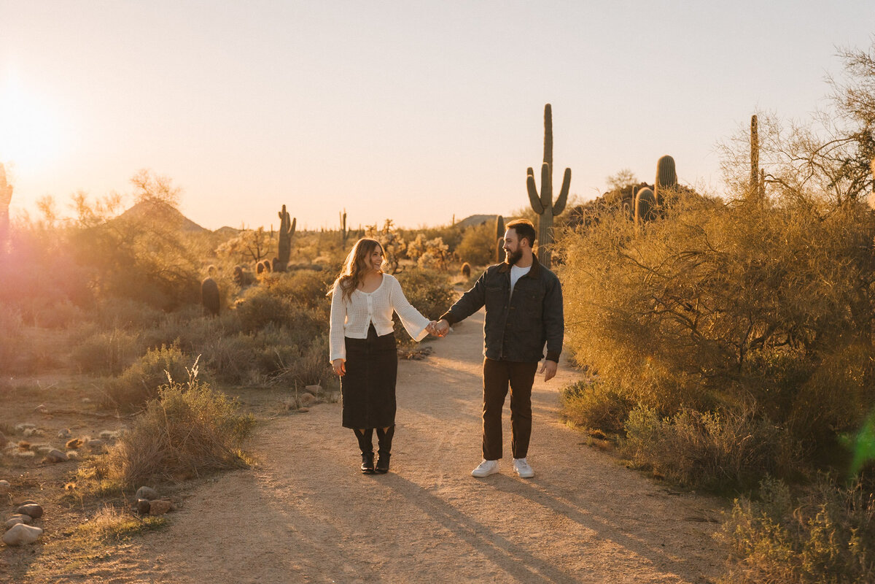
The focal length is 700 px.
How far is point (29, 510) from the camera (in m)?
5.15
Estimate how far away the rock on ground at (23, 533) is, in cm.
465.6
